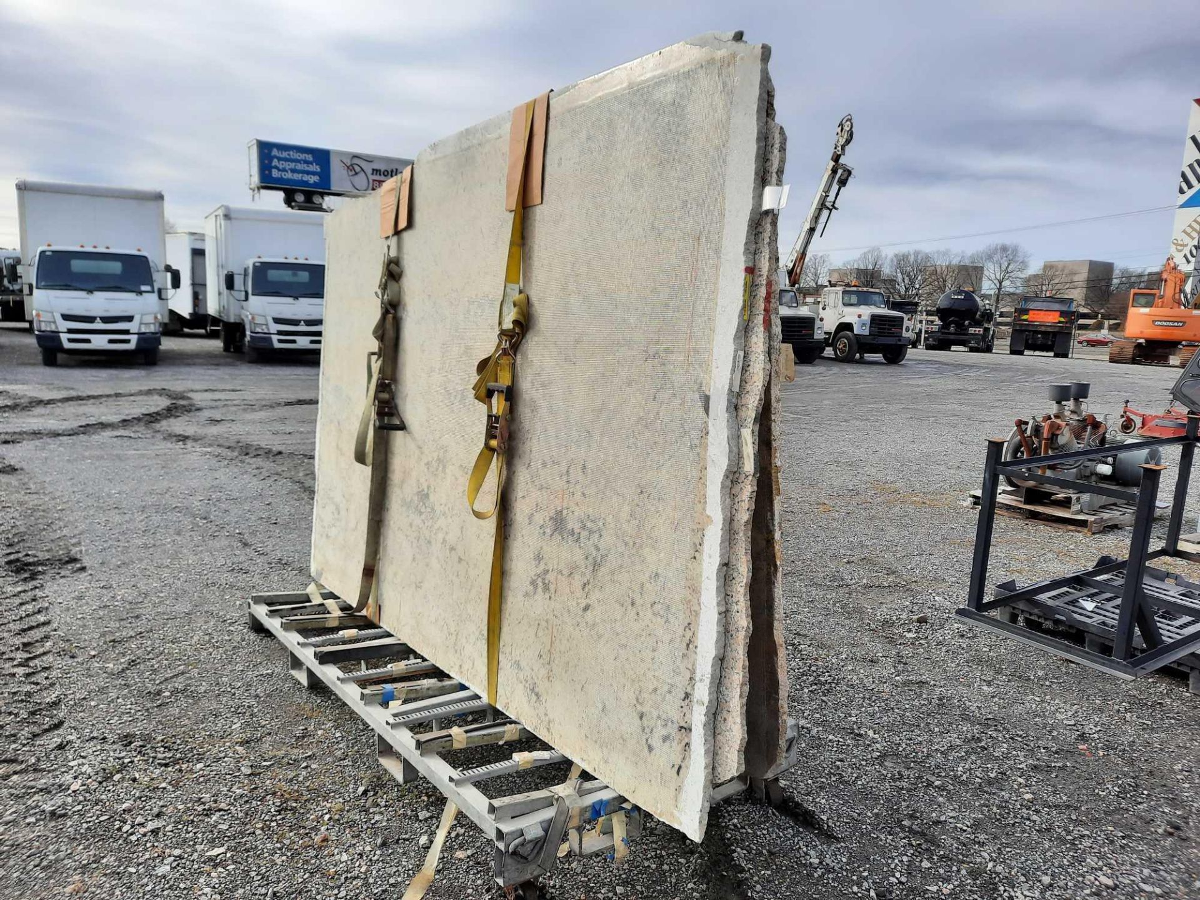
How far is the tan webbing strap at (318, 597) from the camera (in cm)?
350.2
